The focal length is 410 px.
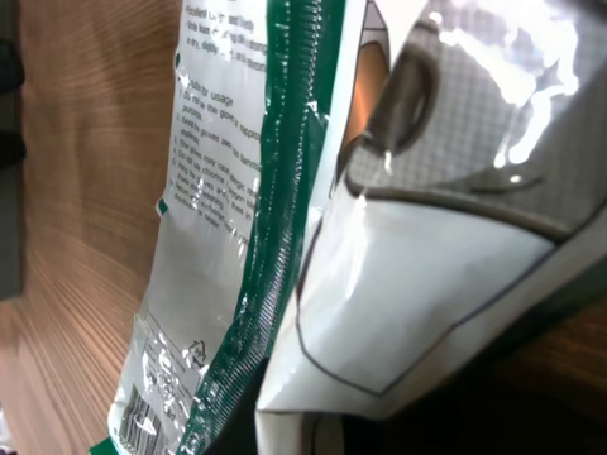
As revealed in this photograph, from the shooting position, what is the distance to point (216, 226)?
12.6 cm

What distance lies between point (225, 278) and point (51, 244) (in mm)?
234

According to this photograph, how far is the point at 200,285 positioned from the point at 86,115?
144 mm

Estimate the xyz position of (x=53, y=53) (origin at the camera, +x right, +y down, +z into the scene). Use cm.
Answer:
(-16.3, -11.3, 26.1)

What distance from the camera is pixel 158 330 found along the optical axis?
15.7cm

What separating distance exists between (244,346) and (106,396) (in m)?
0.155

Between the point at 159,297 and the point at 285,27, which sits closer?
the point at 285,27

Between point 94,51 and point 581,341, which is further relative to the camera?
point 94,51

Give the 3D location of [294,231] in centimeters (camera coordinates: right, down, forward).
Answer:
(-0.2, 0.1, 10.2)

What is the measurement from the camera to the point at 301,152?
0.099 metres

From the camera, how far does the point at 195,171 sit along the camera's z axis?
134 millimetres

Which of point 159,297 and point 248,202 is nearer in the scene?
point 248,202

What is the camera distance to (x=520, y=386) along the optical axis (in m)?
0.070

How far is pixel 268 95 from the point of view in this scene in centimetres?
10.5

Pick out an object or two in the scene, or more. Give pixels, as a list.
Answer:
- packet (424, 254)

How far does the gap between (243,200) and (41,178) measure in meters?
0.262

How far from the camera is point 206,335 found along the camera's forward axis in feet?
0.435

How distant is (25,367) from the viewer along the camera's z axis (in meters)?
0.405
